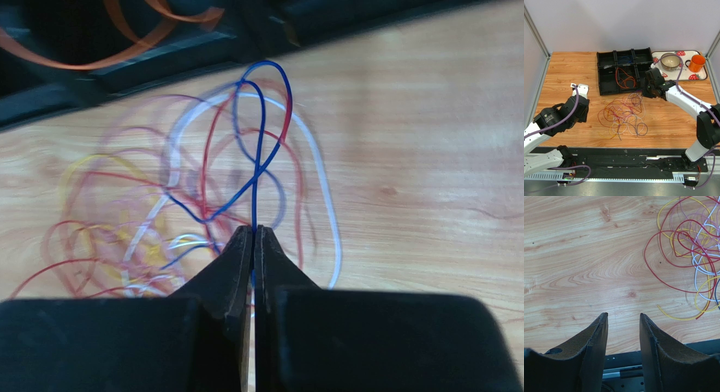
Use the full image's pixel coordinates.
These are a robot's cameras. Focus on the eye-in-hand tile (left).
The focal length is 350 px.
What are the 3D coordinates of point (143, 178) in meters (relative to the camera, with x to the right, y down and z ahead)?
(-0.094, -0.015, 0.277)

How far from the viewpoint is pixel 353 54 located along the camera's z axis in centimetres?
20.2

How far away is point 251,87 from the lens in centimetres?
22.8

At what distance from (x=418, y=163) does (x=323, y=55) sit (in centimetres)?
8.5

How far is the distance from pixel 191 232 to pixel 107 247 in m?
0.09

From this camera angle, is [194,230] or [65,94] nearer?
[65,94]

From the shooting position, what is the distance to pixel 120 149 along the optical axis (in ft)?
0.91

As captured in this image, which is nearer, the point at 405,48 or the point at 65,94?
the point at 405,48

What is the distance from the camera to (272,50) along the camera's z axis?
207 millimetres

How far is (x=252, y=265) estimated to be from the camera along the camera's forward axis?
0.332 feet

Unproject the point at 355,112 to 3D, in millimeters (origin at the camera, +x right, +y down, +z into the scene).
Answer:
(56, -50, 211)

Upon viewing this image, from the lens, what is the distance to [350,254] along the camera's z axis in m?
0.24

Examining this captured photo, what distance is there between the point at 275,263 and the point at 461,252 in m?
0.16

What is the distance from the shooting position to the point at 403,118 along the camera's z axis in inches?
8.02

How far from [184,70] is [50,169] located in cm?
17.8

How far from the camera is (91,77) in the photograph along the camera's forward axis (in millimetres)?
220

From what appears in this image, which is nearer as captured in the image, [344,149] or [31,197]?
[344,149]

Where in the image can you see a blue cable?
(254, 196)
